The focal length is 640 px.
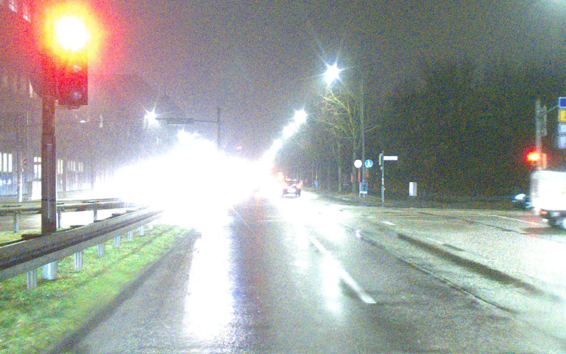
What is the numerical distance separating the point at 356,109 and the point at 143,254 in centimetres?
4908

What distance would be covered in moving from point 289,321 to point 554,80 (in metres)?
22.6

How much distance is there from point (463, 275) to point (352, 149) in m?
42.6

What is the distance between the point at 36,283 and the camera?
24.3 feet

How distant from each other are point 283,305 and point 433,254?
640 centimetres

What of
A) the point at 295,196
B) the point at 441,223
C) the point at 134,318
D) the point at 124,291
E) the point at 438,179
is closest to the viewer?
the point at 134,318

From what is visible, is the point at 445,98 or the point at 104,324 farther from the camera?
the point at 445,98

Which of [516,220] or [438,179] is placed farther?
[438,179]

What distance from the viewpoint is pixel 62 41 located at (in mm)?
8616

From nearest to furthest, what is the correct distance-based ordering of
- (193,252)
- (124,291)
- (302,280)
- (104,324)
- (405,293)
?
(104,324)
(124,291)
(405,293)
(302,280)
(193,252)

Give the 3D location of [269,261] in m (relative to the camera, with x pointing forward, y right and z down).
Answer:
(12.41, -0.27, 1.56)

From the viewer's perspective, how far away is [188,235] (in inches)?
635

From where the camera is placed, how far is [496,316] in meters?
7.50

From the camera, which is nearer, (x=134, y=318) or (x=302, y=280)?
(x=134, y=318)

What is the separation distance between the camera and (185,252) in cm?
1376

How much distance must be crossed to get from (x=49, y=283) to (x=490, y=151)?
55.8 meters

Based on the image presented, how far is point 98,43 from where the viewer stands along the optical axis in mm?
8803

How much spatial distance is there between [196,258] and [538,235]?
10330mm

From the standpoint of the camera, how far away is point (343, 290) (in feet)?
30.0

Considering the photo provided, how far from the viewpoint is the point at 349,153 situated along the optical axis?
175 feet

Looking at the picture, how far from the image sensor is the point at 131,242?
13.0 metres

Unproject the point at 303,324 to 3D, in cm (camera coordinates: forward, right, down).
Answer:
(731, 24, 160)

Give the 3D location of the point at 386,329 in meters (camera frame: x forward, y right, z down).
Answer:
(6.76, 1.10, 1.53)
